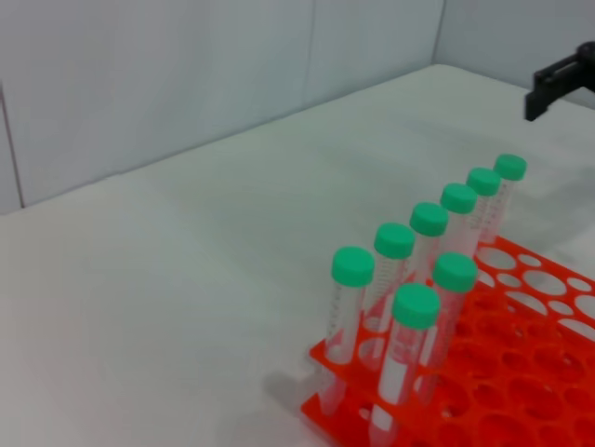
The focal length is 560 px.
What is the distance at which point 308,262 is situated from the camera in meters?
0.476

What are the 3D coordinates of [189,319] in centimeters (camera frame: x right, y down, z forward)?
(-7.2, 6.7, 40.2)

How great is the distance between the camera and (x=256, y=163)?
0.615 meters

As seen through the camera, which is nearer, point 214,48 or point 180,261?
point 180,261

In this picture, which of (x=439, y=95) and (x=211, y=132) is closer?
(x=211, y=132)

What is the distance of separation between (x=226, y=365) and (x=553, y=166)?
1.688ft

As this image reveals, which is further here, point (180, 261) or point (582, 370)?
point (180, 261)

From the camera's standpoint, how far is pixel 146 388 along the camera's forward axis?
34.8 cm

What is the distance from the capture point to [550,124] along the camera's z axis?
816mm

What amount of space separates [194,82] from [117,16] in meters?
0.116

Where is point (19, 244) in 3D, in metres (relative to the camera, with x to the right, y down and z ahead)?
(-0.215, 0.015, 0.451)

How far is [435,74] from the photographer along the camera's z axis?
3.150ft

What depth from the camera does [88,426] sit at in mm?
322

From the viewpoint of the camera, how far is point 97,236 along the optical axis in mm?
472

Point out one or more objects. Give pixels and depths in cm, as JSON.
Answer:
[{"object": "rack", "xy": [535, 377], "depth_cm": 32.3}]

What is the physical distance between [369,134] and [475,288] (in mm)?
360

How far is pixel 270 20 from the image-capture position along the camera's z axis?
2.115ft

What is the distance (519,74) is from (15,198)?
0.804 m
